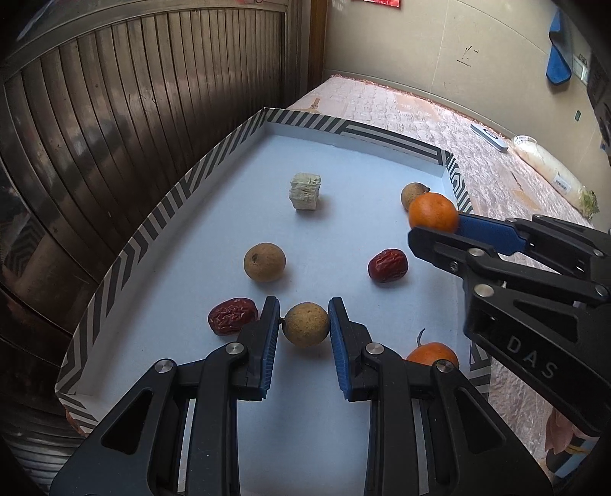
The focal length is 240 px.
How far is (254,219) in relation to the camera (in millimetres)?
177

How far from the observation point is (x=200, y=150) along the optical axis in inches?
13.19

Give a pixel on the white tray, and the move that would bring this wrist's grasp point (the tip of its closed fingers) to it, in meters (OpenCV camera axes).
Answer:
(237,145), offset (-0.064, -0.137, 0.078)

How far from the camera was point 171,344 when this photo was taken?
0.118m

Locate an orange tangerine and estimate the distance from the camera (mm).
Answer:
(434, 213), 113 mm

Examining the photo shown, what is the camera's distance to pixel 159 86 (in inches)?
7.83

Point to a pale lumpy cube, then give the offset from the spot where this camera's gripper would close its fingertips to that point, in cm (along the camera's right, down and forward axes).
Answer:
(304, 191), offset (0.2, -7.6, 3.5)

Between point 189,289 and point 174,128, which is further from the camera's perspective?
point 174,128

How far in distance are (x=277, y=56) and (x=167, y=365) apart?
0.633m

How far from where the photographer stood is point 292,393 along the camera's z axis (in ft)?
0.357

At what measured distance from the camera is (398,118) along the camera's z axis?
338mm

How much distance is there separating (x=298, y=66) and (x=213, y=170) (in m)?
0.599

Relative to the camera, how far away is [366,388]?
0.065m

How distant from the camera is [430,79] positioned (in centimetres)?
53.0

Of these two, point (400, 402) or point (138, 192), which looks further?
point (138, 192)

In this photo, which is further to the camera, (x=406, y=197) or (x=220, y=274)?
(x=406, y=197)

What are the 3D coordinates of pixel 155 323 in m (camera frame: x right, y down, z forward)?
(-0.094, 0.048, 0.125)

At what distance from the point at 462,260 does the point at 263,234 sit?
13.0cm

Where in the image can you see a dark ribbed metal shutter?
[115,115]

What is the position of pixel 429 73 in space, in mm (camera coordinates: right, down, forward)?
(408, -566, 516)

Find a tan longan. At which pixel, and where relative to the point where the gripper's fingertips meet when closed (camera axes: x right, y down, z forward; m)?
(306, 324), offset (0.002, 0.000, -0.026)
